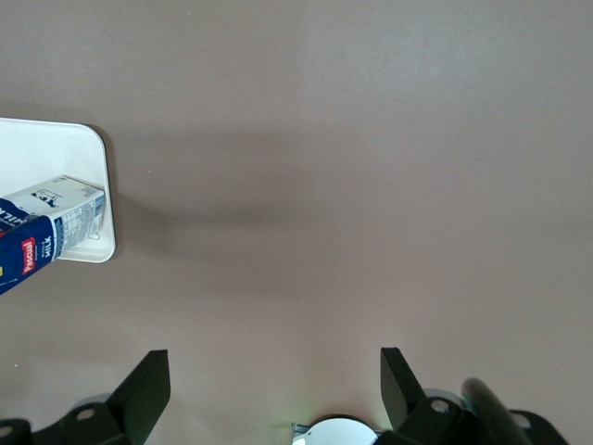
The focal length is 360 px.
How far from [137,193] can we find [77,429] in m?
0.493

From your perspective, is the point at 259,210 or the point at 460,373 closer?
the point at 259,210

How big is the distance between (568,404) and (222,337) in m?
0.603

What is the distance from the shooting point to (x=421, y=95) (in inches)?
18.06

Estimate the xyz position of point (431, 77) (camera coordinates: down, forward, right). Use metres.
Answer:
(-0.185, 0.450, 0.167)

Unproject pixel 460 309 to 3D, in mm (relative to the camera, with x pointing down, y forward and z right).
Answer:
(134, 562, 254)

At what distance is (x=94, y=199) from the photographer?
1.687 ft

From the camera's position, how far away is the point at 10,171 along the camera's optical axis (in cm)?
54.3

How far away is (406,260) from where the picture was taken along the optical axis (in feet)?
1.777

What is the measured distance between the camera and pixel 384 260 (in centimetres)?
54.4

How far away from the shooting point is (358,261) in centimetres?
54.9

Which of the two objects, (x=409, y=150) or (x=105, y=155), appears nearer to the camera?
(x=409, y=150)

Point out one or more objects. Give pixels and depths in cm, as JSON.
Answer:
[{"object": "carton", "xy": [46, 232], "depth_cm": 43.4}]

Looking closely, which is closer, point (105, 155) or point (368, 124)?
point (368, 124)

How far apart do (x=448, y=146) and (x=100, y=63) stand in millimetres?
483

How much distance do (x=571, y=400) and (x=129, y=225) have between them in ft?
2.589

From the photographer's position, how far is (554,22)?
418 millimetres

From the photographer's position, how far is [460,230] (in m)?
0.517
